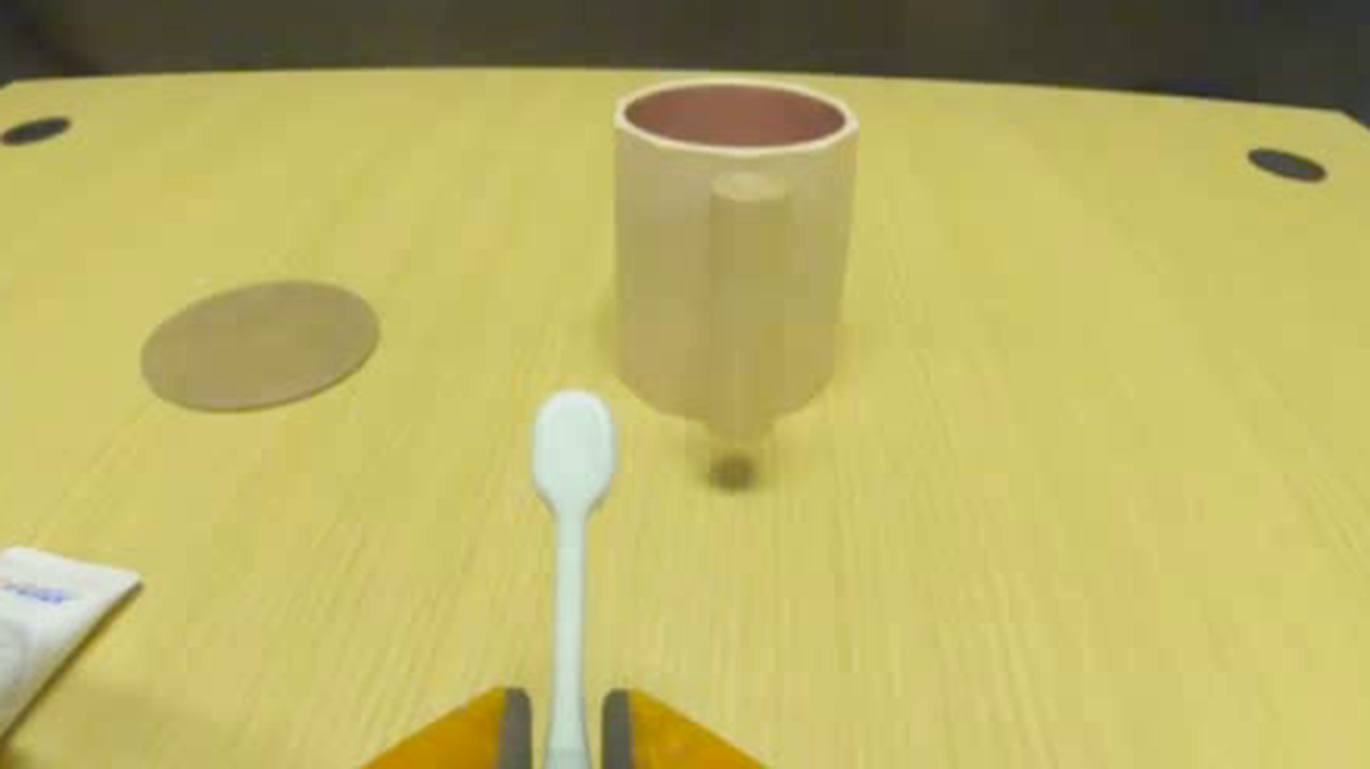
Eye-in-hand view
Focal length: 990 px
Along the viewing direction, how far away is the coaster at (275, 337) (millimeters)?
about 363 mm
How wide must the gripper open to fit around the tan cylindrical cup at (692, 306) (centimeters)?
about 6.9 cm
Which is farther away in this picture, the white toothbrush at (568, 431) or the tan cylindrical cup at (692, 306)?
the tan cylindrical cup
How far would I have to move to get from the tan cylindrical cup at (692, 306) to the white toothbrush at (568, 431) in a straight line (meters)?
about 0.098 m
